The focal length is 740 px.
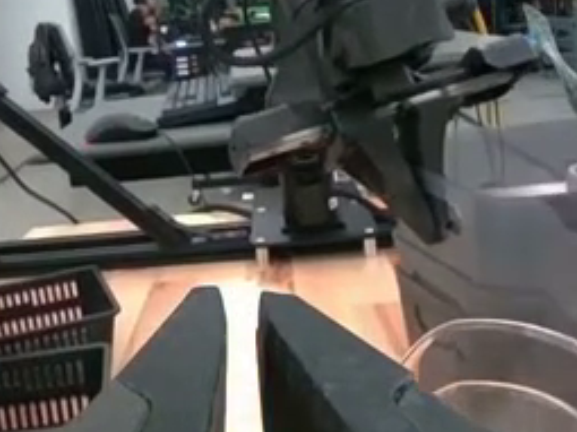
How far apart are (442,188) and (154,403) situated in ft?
1.225

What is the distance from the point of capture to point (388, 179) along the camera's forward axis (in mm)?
425

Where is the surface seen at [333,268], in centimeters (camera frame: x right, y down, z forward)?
(4.0, 5.0, 73.0)

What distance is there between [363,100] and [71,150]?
444 mm

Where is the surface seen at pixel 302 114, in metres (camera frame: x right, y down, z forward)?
(0.006, -0.059, 0.426)

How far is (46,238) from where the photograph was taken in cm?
85.7

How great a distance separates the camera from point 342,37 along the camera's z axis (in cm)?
40.6

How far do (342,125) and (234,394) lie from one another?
0.686 ft

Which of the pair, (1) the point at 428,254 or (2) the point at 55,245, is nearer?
(1) the point at 428,254

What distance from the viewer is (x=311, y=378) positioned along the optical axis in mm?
77

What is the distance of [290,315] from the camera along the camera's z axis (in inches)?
3.68

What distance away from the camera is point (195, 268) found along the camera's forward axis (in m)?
0.767

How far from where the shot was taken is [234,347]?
58.3cm

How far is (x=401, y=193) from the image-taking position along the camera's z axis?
42.6 cm

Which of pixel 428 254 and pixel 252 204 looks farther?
pixel 252 204

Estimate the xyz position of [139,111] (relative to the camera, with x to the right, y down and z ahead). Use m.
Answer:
(-0.265, -0.184, 1.267)

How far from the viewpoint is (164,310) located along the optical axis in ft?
2.171

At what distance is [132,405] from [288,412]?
0.023 meters

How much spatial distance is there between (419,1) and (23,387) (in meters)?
0.340

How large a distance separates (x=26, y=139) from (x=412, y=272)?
0.465 metres
